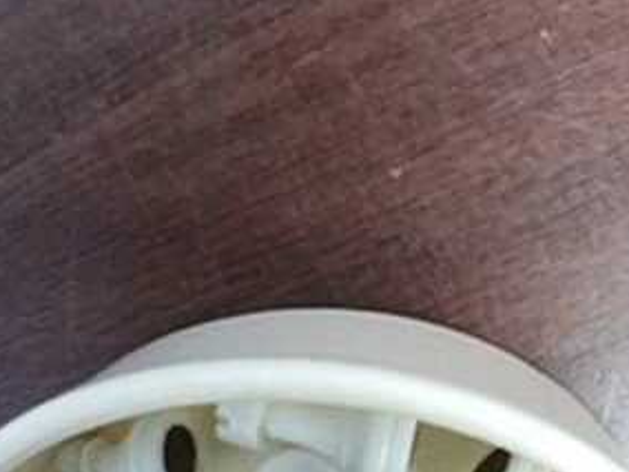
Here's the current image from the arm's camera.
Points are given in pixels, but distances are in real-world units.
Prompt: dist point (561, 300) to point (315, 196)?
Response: 4.3 centimeters

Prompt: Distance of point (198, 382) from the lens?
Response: 8.5 centimeters

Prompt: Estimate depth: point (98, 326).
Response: 12.5 centimeters

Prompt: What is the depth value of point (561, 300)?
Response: 11.6 centimeters

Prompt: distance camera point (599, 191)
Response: 11.4 centimeters

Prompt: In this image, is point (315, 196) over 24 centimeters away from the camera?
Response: no

